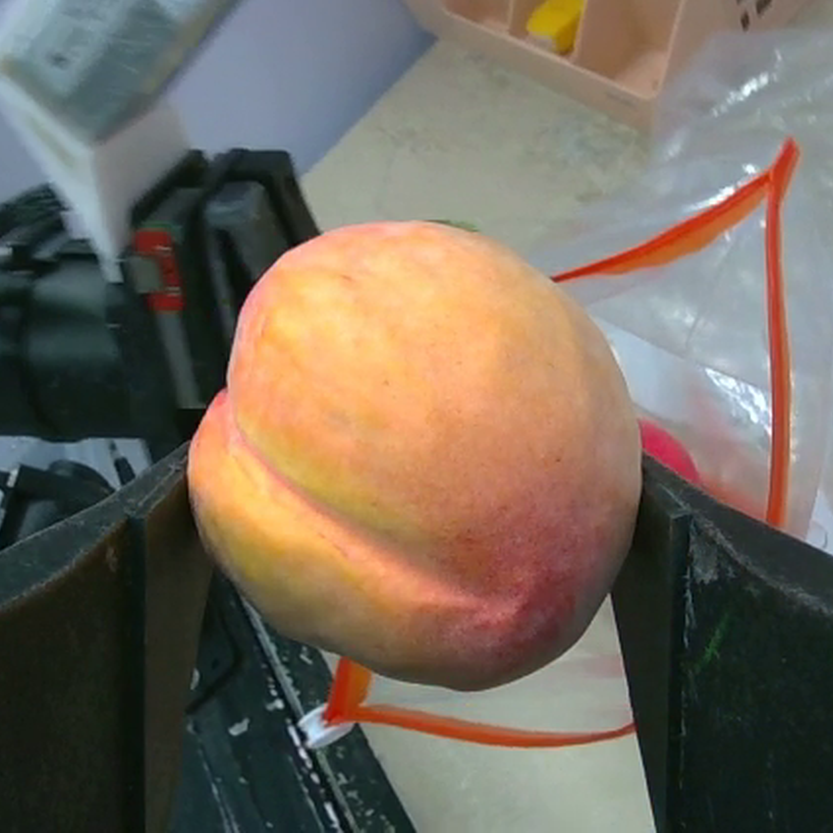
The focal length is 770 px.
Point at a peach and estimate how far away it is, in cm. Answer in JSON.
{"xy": [417, 474], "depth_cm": 9.5}
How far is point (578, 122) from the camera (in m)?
0.57
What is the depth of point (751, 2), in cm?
48.5
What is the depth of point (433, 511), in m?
0.10
